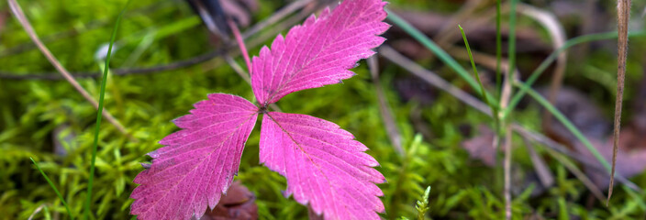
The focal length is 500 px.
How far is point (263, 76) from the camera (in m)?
0.129
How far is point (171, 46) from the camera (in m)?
0.231
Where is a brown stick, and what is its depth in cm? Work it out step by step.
Location: (487, 112)
Endpoints: (379, 49), (640, 192)
Apparent size = √((640 − 379)² + (192 − 49)²) = 298 px
True size ≈ 12.9 cm
Depth = focal length × true size ÷ apparent size = 500 × 12.9 ÷ 298 = 21.6 cm
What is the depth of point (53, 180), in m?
0.161
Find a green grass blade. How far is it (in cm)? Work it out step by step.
Location: (433, 49)
Endpoints: (386, 9), (496, 102)
Apparent size = √((496 − 386)² + (102 − 9)²) = 144 px
True size ≈ 5.0 cm
Depth = focal length × true size ÷ apparent size = 500 × 5.0 ÷ 144 = 17.4 cm
